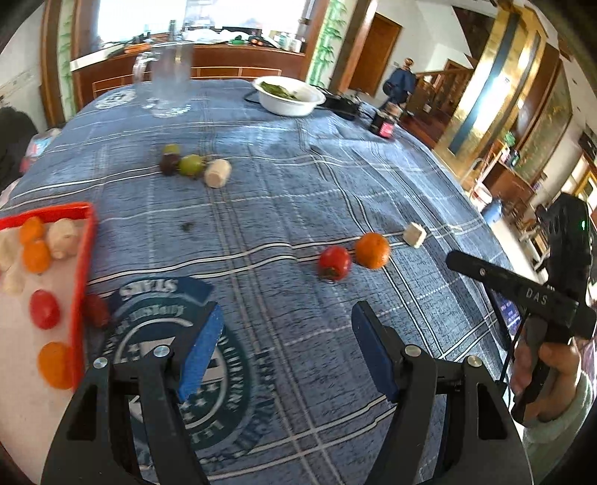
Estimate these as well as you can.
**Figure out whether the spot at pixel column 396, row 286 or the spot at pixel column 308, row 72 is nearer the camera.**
The spot at pixel column 396, row 286 is nearer the lens.

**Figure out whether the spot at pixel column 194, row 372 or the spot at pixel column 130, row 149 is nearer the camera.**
The spot at pixel column 194, row 372 is nearer the lens.

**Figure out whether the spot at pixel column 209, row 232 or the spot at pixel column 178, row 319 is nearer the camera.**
The spot at pixel column 178, row 319 is nearer the lens.

